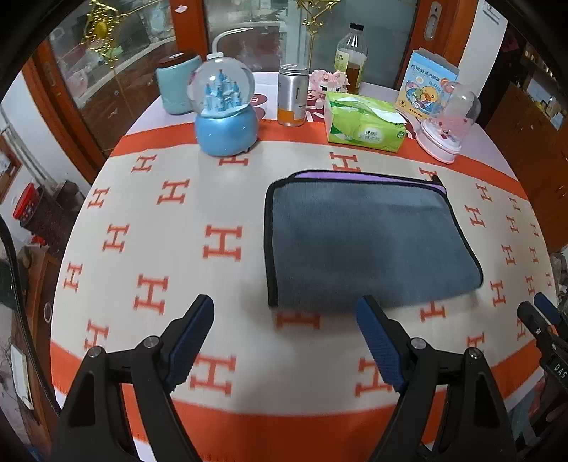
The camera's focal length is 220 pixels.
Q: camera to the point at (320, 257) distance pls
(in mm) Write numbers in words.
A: Two hundred thirty-four millimetres.
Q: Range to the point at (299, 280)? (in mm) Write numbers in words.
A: Two hundred eight millimetres.
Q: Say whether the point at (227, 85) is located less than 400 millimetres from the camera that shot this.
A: Yep.
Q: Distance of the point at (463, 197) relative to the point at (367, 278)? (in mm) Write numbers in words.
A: Three hundred millimetres.
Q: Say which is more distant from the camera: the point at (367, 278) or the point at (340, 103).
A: The point at (340, 103).
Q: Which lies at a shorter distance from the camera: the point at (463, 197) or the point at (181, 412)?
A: The point at (181, 412).
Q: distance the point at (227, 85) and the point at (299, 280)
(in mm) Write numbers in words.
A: Two hundred seventy-one millimetres.
